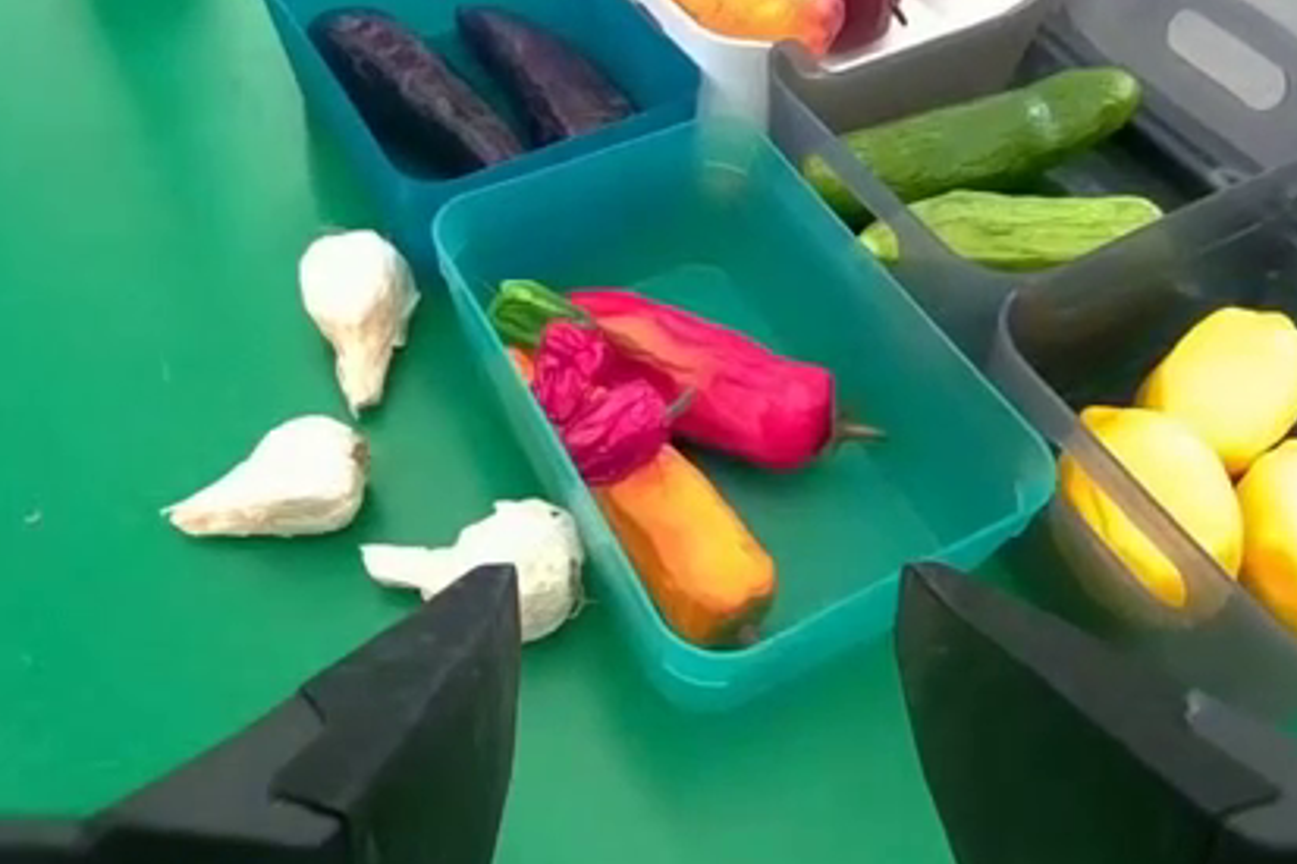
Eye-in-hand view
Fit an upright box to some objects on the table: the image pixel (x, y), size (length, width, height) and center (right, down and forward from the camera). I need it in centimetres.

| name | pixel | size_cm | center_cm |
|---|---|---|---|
| white garlic bulb | [306, 475] | [6.6, 3.0, 3.1] | [-12.5, 2.1, 33.2] |
| white garlic bulb | [359, 290] | [5.2, 3.9, 3.9] | [-11.1, -3.9, 37.2] |

